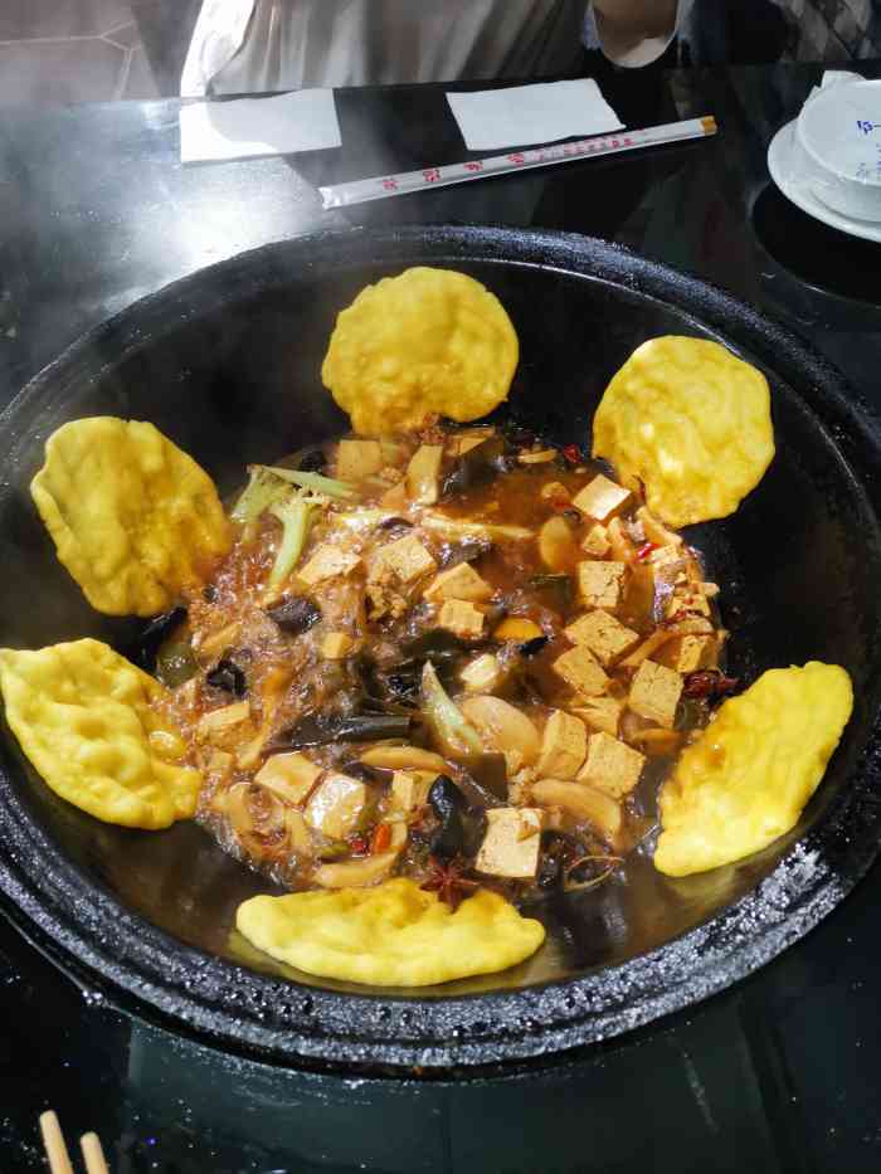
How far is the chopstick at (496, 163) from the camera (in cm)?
56.1
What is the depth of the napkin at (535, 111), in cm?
60.4
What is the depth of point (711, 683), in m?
0.430
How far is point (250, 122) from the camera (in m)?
0.598
